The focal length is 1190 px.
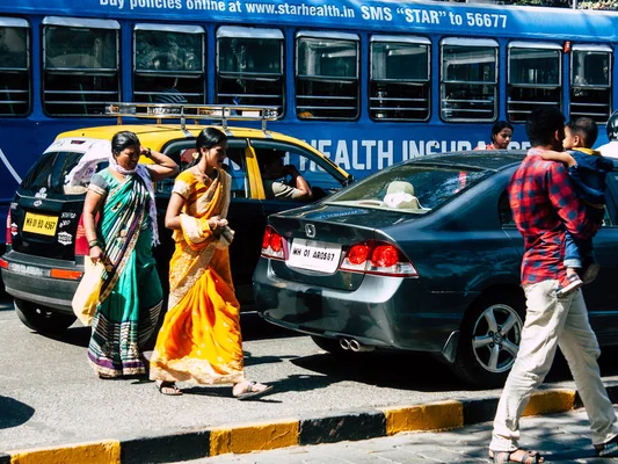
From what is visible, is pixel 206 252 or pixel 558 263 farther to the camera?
pixel 206 252

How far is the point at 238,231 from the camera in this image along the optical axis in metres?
9.02

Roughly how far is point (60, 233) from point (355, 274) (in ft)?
8.09

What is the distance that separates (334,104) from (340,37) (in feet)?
2.74

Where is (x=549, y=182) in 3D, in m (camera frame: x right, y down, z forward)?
(1.18, -0.24, 5.84)

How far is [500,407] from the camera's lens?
19.5ft

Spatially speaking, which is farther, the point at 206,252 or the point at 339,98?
the point at 339,98

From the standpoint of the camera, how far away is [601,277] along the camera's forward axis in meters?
7.79

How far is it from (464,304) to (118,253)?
2238 millimetres

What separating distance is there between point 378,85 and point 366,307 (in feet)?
26.0

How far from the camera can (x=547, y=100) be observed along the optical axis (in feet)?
53.6

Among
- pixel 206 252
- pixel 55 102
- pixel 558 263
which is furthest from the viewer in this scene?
pixel 55 102

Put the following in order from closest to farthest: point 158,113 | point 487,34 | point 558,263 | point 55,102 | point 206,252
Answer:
1. point 558,263
2. point 206,252
3. point 158,113
4. point 55,102
5. point 487,34

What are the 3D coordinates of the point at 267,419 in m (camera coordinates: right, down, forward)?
(-0.23, 1.01, 6.43)

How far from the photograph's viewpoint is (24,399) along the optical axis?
7.07 m

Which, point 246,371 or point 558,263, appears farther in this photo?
point 246,371

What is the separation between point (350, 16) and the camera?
47.7 ft

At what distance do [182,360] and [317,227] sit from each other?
1218 mm

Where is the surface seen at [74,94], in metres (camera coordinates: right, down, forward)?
(-2.52, -1.48, 12.77)

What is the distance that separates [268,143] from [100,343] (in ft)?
8.09

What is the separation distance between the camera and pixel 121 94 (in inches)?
513

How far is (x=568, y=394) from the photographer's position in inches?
287

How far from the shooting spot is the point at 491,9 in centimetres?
1581
